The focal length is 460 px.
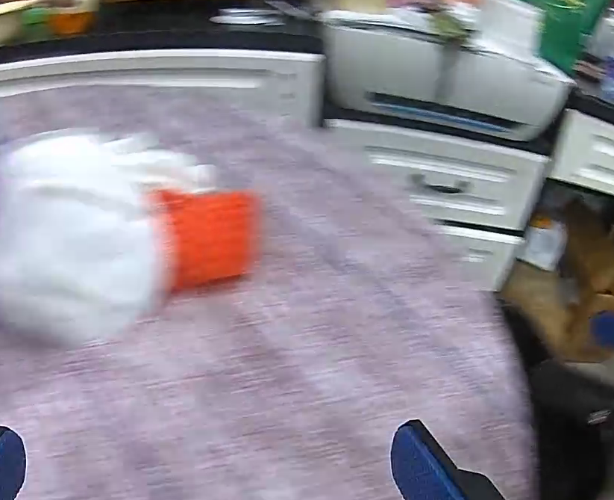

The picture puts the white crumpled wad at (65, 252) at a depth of twenty centimetres.
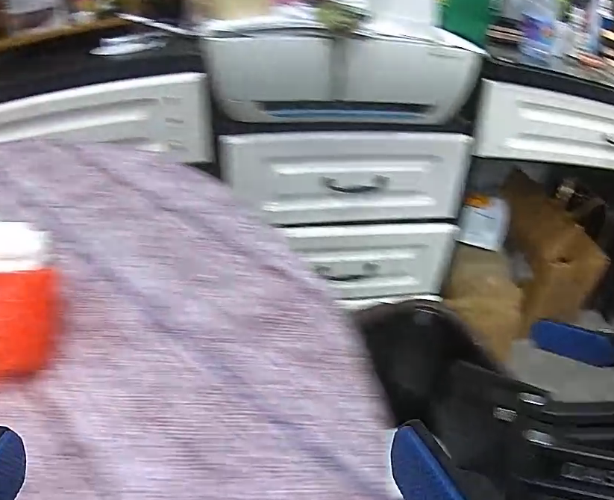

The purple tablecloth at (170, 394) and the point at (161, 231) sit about fourteen centimetres from each other.
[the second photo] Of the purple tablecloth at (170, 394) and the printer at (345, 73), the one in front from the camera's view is the purple tablecloth.
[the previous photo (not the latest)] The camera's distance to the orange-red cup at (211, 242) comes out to twenty-five centimetres.
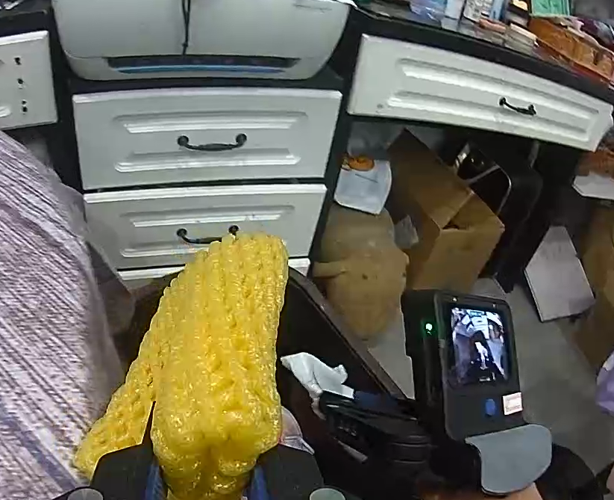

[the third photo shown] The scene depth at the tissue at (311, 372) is thirty-five centimetres.
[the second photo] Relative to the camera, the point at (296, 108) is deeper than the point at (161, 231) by thirty-five centimetres.
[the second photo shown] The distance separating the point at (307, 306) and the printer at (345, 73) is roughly forty-five centimetres.
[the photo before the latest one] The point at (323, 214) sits eighty centimetres from the camera.
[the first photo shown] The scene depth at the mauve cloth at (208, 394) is twenty centimetres.
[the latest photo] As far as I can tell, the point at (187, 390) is ten centimetres from the camera.
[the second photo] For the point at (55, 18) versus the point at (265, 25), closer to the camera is the point at (265, 25).
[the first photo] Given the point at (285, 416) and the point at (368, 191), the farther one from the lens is the point at (368, 191).
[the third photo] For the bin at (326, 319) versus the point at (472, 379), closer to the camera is the point at (472, 379).
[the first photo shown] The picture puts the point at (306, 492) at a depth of seventeen centimetres.
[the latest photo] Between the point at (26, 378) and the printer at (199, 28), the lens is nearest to the point at (26, 378).
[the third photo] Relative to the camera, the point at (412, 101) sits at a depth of seventy-nine centimetres.
